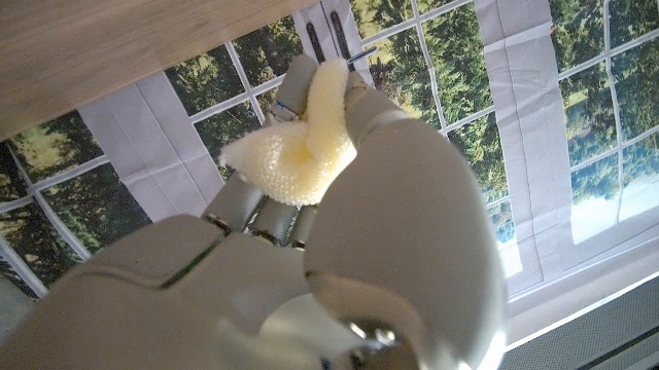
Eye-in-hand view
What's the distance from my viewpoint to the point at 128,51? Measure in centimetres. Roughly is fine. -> ~29 centimetres.
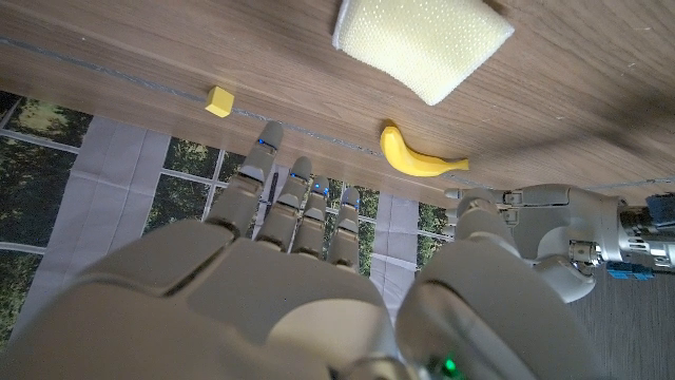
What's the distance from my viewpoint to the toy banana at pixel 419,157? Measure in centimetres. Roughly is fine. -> ~39 centimetres.
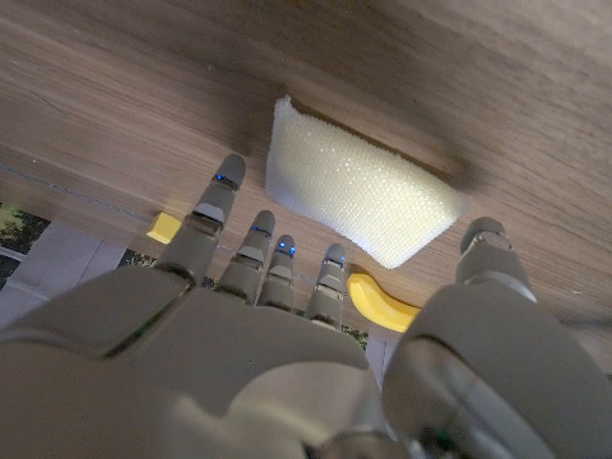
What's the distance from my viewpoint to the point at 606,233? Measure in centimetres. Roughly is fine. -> ~15 centimetres.
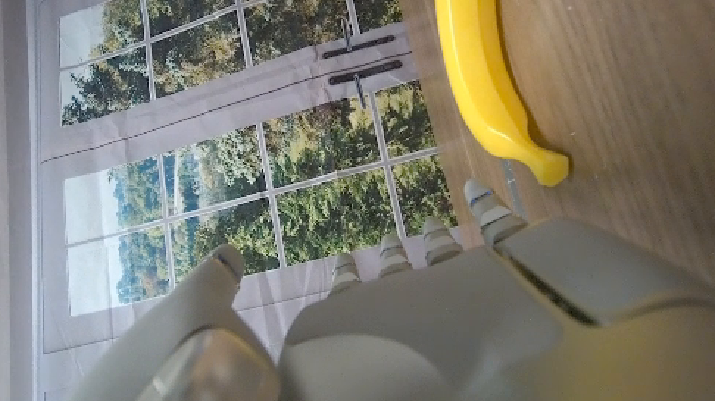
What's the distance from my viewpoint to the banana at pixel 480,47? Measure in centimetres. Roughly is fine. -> ~21 centimetres.
